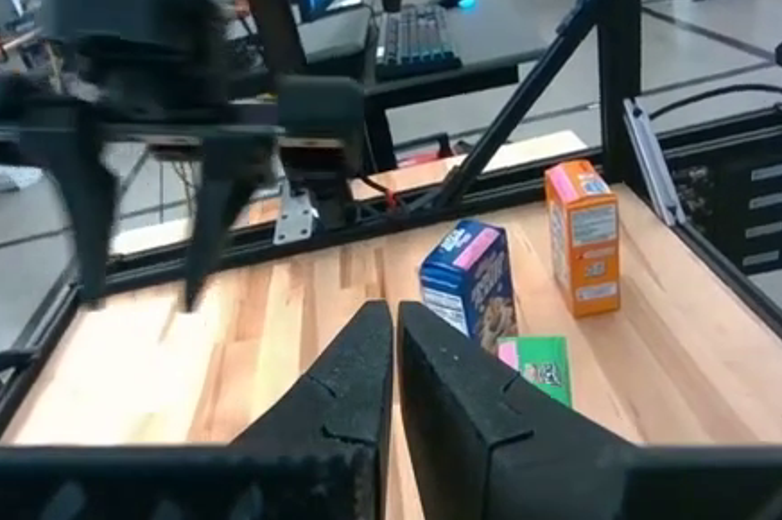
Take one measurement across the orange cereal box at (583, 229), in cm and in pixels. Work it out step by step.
Real size ~ 13.8 cm
Opposite edges: (577, 162), (592, 312)
Size in pixels = sqrt((592 - 577)**2 + (312 - 162)**2) = 151 px
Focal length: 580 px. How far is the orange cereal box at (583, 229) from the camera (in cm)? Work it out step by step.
Depth = focal length * real size / size in pixels = 580 * 13.8 / 151 = 53.0 cm
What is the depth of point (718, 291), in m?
0.523
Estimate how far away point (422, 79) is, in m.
1.065
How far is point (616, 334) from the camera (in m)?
0.509
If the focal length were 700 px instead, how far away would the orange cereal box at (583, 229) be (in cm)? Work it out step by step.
Depth = focal length * real size / size in pixels = 700 * 13.8 / 151 = 64.0 cm
